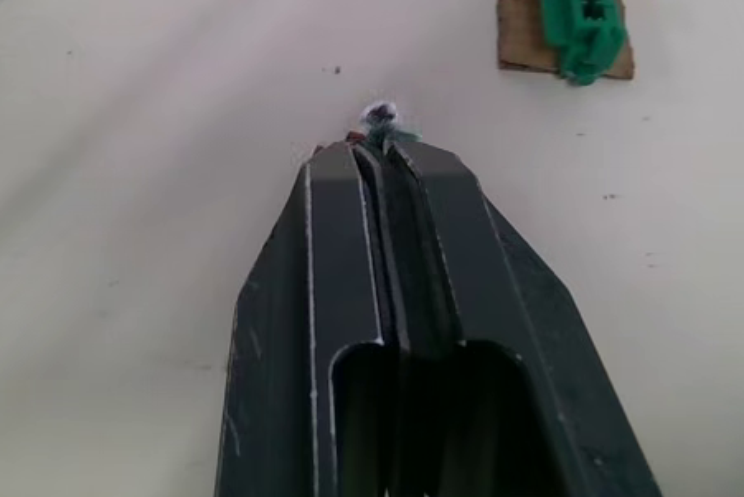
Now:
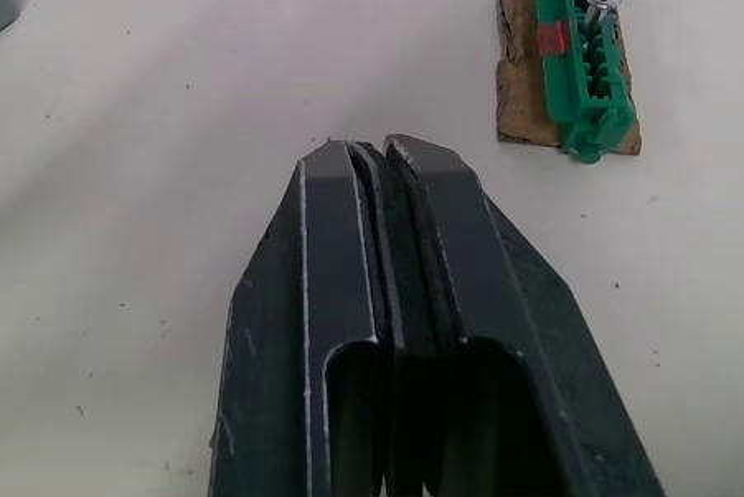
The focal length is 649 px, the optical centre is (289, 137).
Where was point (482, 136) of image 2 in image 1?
[485, 69]
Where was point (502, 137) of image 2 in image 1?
[502, 65]
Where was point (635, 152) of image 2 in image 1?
[629, 77]
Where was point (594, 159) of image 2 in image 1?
[589, 81]
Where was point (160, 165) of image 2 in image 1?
[177, 92]
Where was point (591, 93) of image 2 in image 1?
[586, 15]
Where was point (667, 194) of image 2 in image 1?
[660, 114]
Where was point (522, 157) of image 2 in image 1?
[521, 83]
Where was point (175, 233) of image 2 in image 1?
[192, 152]
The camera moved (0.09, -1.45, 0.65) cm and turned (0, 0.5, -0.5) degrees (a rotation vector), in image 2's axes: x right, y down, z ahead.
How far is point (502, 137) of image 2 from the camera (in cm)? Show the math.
Match in image 1: (502, 65)
Lens distortion: small
Without the rotation = (502, 65) rotated by (0, -0.5, 0.5) degrees = (496, 67)
Parallax in y = 67 − 137 = -70 px
Pixels from centre = 67 − 137 = -70 px
Depth = (focal length × move down − pixels from centre × move ahead) / parallax = (649 × (-1.45) − (-70) × 0.65) / (-70) = (-941.05 − (-45.5)) / (-70) = -895.55 / (-70) = 12.8 cm
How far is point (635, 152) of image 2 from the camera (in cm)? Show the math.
Match in image 1: (629, 77)
Lens distortion: small
Without the rotation = (629, 77) rotated by (0, -0.5, 0.5) degrees = (622, 80)
Parallax in y = 80 − 152 = -72 px
Pixels from centre = 80 − 137 = -57 px
Depth = (focal length × move down − pixels from centre × move ahead) / parallax = (649 × (-1.45) − (-57) × 0.65) / (-72) = (-941.05 − (-37.05)) / (-72) = -904 / (-72) = 12.6 cm
